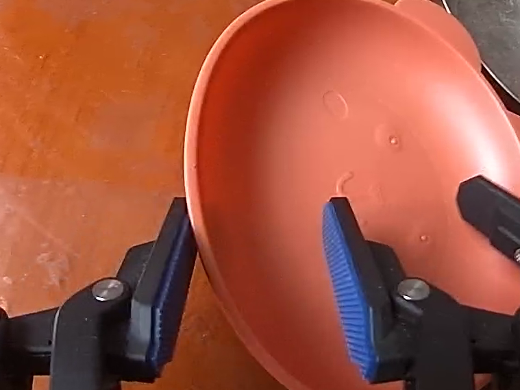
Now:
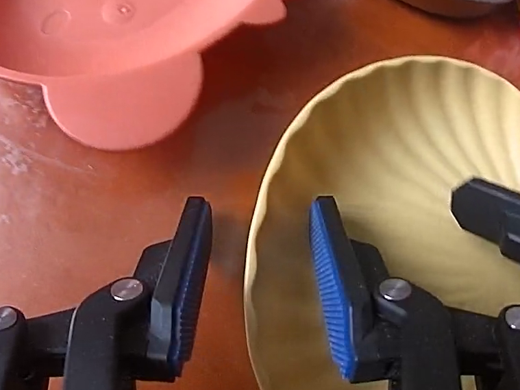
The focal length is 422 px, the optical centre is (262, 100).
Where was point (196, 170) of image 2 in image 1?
hidden
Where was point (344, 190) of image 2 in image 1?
hidden
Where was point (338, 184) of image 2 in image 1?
hidden
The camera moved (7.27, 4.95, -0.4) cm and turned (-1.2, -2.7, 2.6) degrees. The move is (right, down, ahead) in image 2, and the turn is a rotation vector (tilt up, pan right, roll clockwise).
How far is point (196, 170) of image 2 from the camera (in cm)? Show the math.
Match in image 1: hidden, so can't triangulate
Depth: about 13.8 cm
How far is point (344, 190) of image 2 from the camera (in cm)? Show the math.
Match in image 1: hidden, so can't triangulate
Depth: about 13.5 cm
